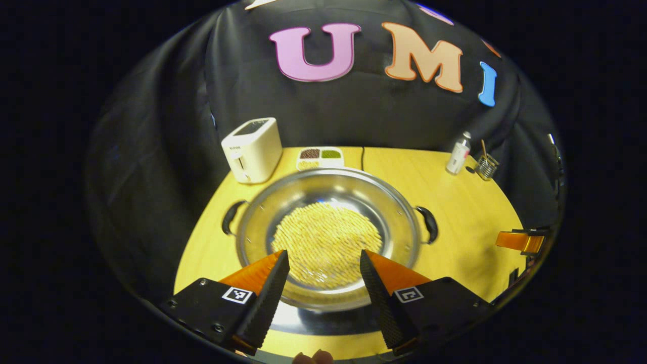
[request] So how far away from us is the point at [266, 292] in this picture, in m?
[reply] 0.071 metres
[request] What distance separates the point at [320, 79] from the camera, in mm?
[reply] 425 millimetres
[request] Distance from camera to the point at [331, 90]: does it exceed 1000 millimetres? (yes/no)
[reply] no
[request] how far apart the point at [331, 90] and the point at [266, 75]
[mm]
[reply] 244 millimetres
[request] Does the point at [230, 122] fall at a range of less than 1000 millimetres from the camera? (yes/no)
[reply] yes
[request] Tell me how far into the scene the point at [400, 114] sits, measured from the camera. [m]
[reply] 0.485 metres
